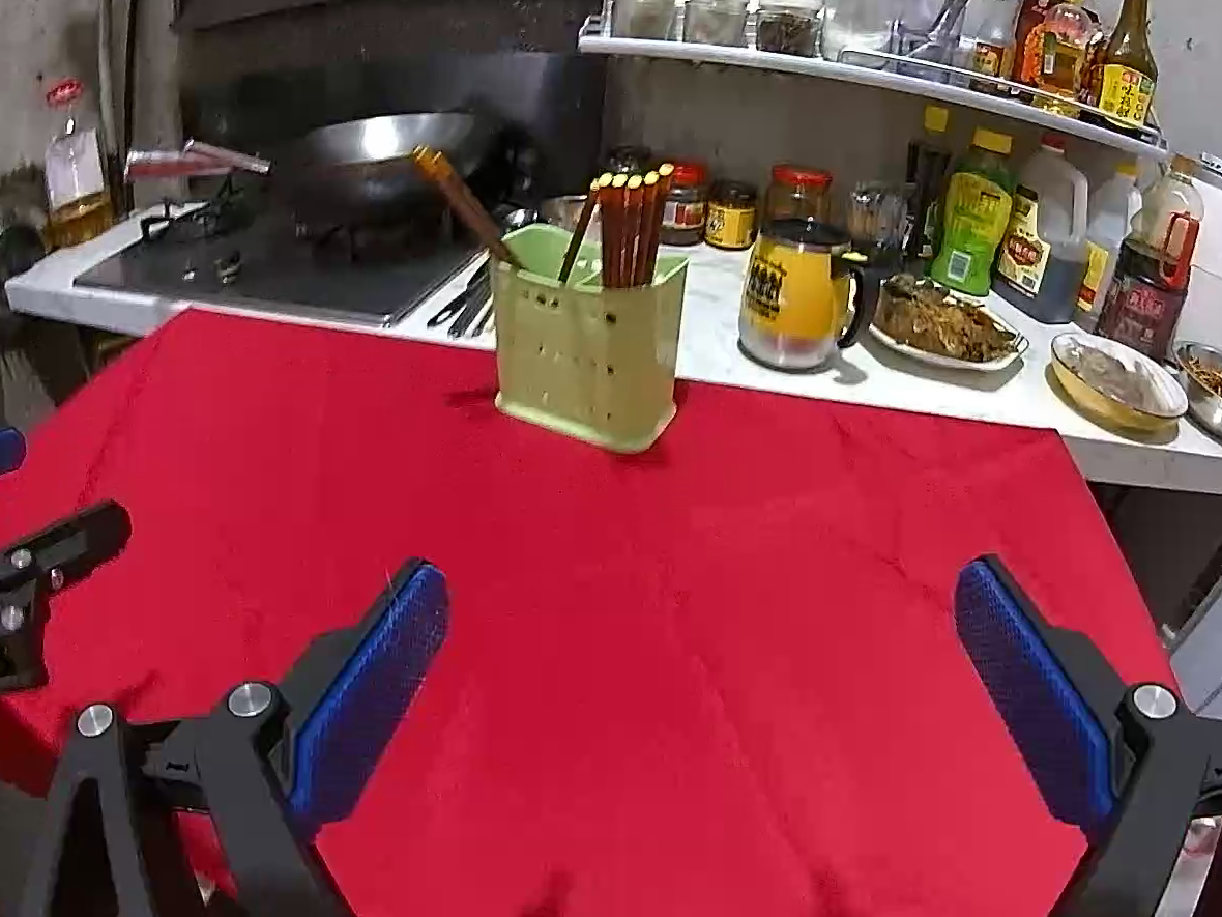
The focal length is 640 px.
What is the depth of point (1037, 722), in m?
0.07
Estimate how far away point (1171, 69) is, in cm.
70.6
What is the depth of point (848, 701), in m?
0.31
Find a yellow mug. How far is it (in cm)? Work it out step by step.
Pixel: (803, 292)
Opposite edges: (795, 369), (818, 221)
Size in the image = √((818 − 795)² + (369 − 221)²) = 150 px
True size ≈ 14.3 cm
Depth = focal length × true size / size in the image = 640 × 14.3 / 150 = 61.0 cm
